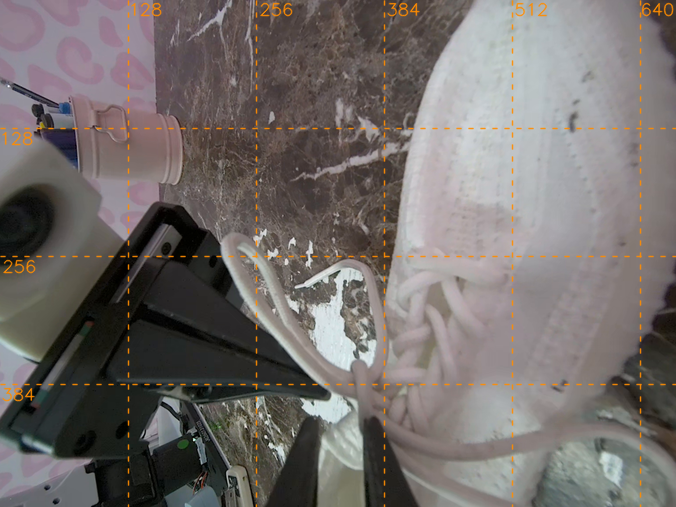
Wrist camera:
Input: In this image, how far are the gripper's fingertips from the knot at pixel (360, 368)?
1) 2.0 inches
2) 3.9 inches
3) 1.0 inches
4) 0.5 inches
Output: 3
